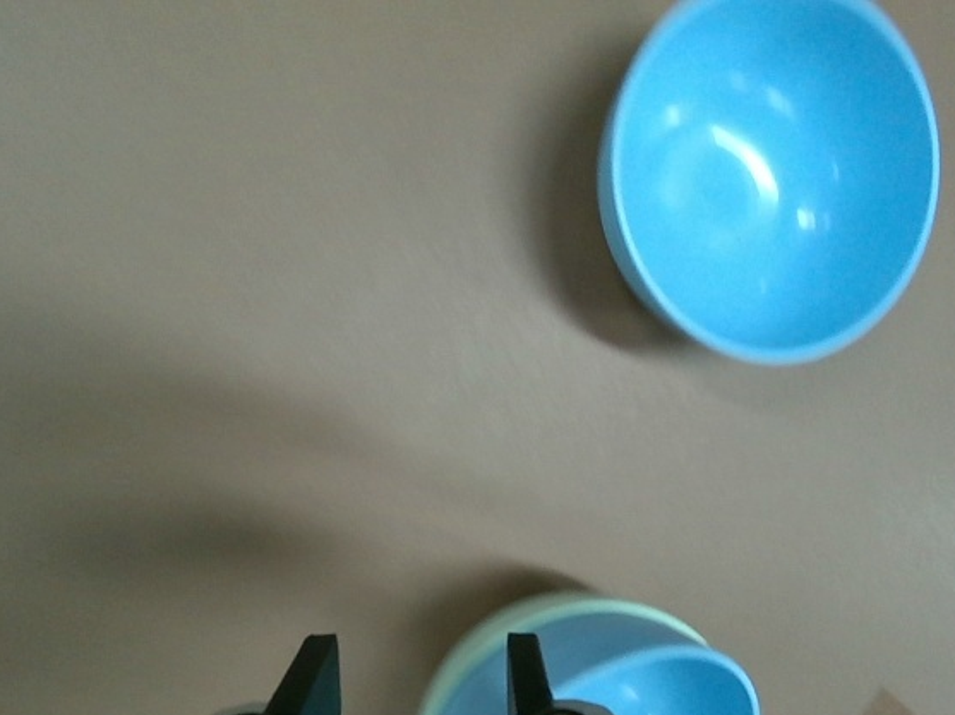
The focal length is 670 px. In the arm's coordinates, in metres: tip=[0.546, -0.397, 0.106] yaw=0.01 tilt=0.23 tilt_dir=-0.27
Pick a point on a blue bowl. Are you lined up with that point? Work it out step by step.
Blue bowl: pixel (666, 712)
Going straight down, the gripper lands at: (379, 530)
Gap right in the image ≈ 0.113 m
Gap up in the image ≈ -0.079 m
Image right, in the arm's axes = (cos(yaw), sin(yaw)) = (cos(0.01), sin(0.01)) = (1.000, 0.010)
Image up, in the arm's axes = (-sin(yaw), cos(yaw)) = (-0.010, 1.000)
Move = gap right × image right + gap up × image up = 0.113 × (1.000, 0.010) + (-0.079) × (-0.010, 1.000) = (0.114, -0.078) m
Goal = tip + move = (0.546, -0.397) + (0.114, -0.078) = (0.660, -0.475) m
Length of the move = √(0.114² + (-0.078)²) = 0.138 m
Lined up (within 0.02 m)? 0.138 ≥ 0.02, so no
